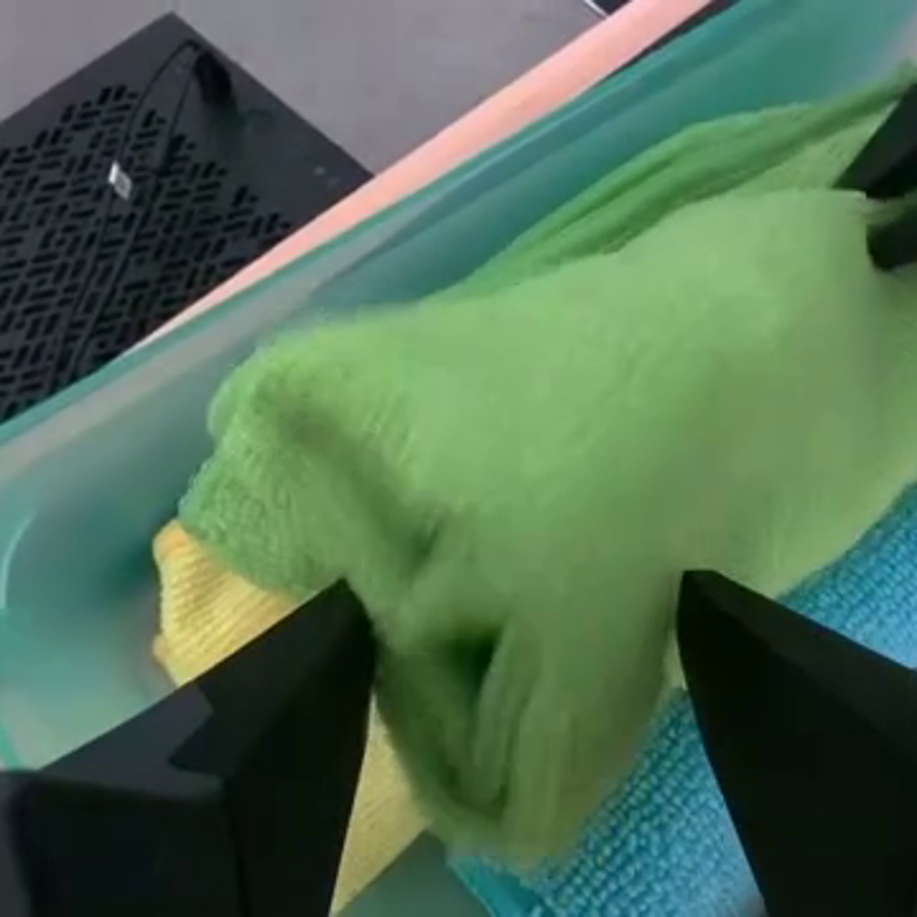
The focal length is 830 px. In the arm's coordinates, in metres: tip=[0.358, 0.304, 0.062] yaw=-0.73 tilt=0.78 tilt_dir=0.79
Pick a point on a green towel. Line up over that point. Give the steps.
Green towel: at (668, 403)
Spot straight below the gripper: (521, 611)
Offset right in the picture ≈ 0.021 m
Offset up in the picture ≈ 0.029 m
Picture right, in the arm's axes = (cos(yaw), sin(yaw)) = (cos(-0.73), sin(-0.73)) = (0.745, -0.667)
Picture up, in the arm's axes = (-sin(yaw), cos(yaw)) = (0.667, 0.745)
Move = offset right * picture right + offset up * picture up = 0.021 * (0.745, -0.667) + 0.029 * (0.667, 0.745) = (0.035, 0.008) m
New position = tip + move = (0.358, 0.304) + (0.035, 0.008) = (0.393, 0.312) m
Length of the move = sqrt(0.035^2 + 0.008^2) = 0.036 m
Already lined up (within 0.02 m)? 0.036 >= 0.02, so no
